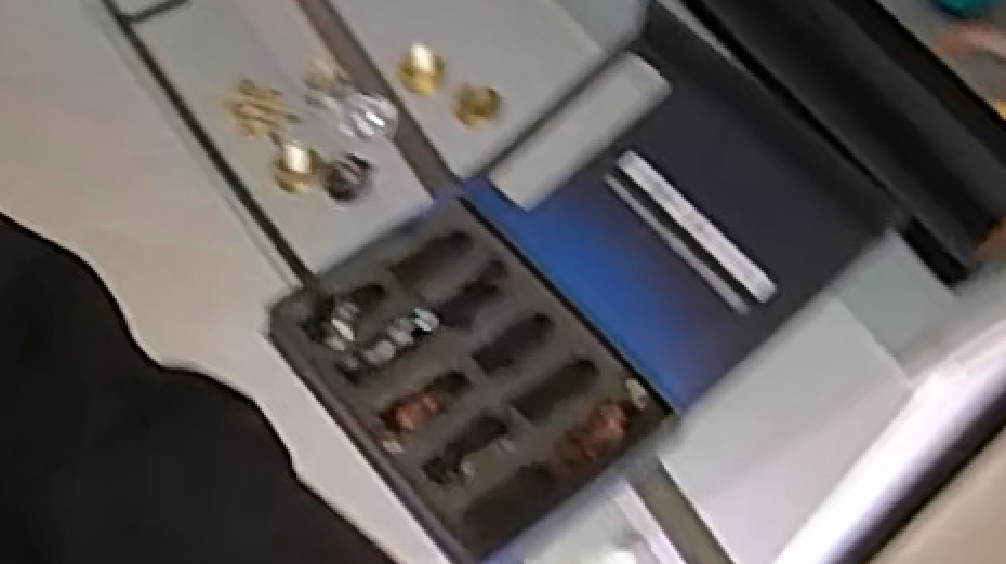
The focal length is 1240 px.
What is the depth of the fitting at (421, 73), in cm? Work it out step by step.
Edges: (399, 62), (441, 87)
Actual span ~ 4.1 cm
Apparent span = sqrt((441 - 399)**2 + (87 - 62)**2) = 49 px
Distance from the camera = focal length * actual span / apparent span = 1240 * 4.1 / 49 = 103.8 cm
